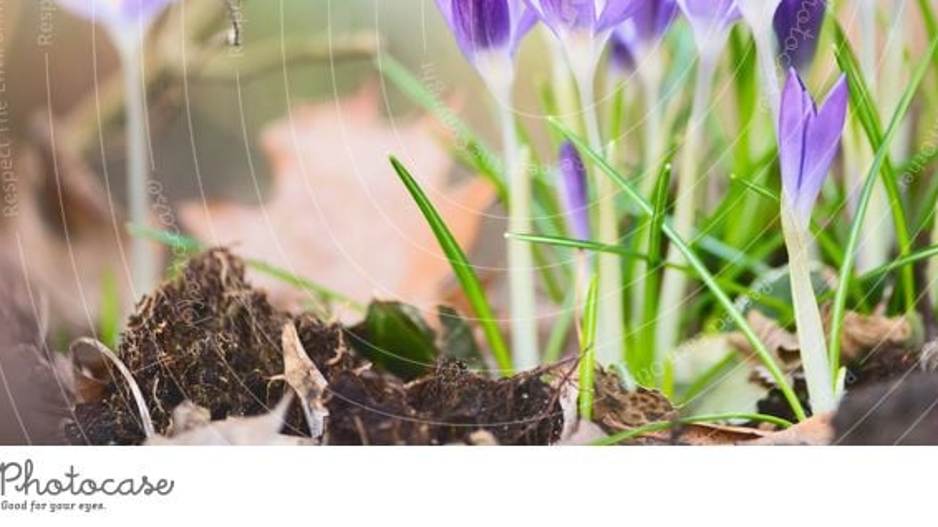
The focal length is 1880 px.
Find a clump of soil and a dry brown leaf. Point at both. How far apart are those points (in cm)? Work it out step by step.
Clump of soil: at (206, 355), depth: about 35.0 cm
Dry brown leaf: at (350, 204), depth: about 37.0 cm
Difference in the image plane: about 3.6 cm
Depth difference = 37.0 - 35.0 = 2.0 cm
Total distance = sqrt(difference in the image plane^2 + depth difference^2) = sqrt(3.6^2 + 2.0^2) = 4.1 cm
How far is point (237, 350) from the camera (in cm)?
35.0
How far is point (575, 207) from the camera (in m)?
0.356
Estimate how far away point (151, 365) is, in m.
0.353
